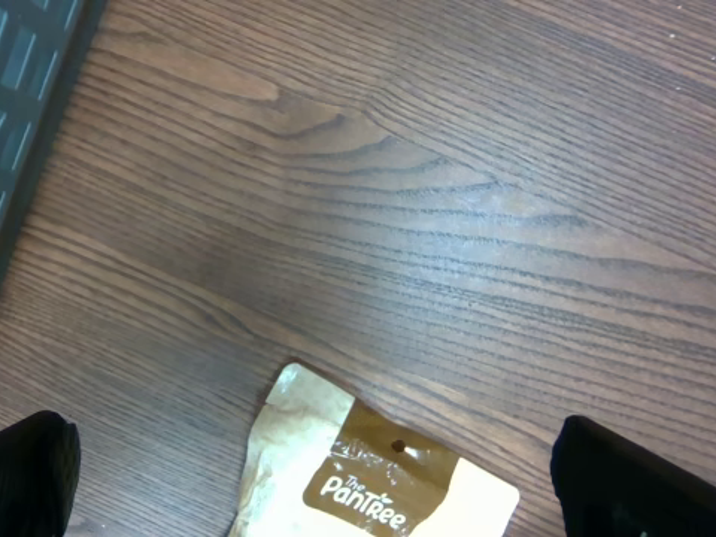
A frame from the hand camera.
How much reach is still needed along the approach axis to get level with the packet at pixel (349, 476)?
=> 11.6 centimetres
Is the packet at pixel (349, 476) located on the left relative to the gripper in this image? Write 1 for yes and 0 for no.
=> 0
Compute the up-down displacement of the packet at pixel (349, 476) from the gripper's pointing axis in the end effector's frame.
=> 14.4 centimetres down
